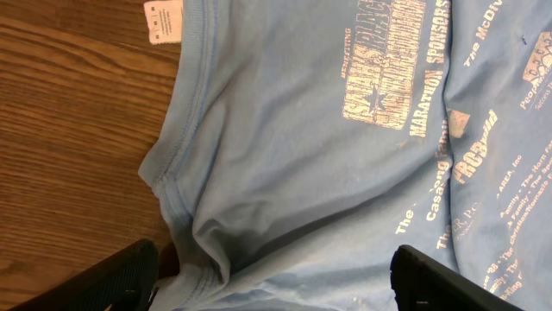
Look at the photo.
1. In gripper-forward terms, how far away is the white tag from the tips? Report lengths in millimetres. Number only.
130
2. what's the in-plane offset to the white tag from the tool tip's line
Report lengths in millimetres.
left 72, up 64
